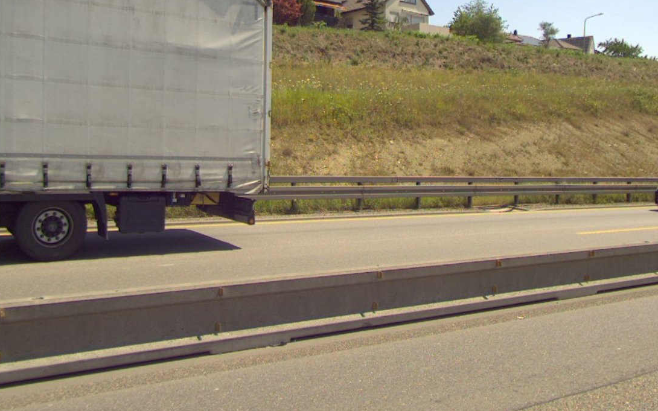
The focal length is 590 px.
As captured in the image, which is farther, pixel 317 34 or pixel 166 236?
pixel 317 34

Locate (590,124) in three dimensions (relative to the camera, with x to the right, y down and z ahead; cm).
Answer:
(1422, -426, 3301)

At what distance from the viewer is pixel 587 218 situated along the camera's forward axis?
14.6 metres

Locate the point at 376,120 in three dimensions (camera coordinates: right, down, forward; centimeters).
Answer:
(192, -329, 2388)

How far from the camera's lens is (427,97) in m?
27.0

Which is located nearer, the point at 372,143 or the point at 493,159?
the point at 372,143

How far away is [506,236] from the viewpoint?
36.1 ft

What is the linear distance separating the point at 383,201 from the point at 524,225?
4276 millimetres

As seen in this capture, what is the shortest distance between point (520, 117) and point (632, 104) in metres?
13.6

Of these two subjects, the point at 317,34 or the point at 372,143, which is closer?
the point at 372,143

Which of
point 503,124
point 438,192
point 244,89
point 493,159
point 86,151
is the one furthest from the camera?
point 503,124

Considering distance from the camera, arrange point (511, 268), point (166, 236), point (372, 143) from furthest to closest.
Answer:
point (372, 143), point (166, 236), point (511, 268)

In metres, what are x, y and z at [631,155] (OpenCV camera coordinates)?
(15.47, -2.51, 31.30)

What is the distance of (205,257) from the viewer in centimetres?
814

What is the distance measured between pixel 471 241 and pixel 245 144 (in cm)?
409

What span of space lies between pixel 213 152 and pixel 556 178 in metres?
17.7

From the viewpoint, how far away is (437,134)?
25.1 metres

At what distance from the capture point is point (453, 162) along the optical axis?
77.1 feet

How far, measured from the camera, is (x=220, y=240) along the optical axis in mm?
9556

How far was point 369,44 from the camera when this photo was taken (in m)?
44.9

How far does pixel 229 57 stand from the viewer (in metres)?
8.78

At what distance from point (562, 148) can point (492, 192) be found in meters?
11.5

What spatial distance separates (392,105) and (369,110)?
58.3 inches
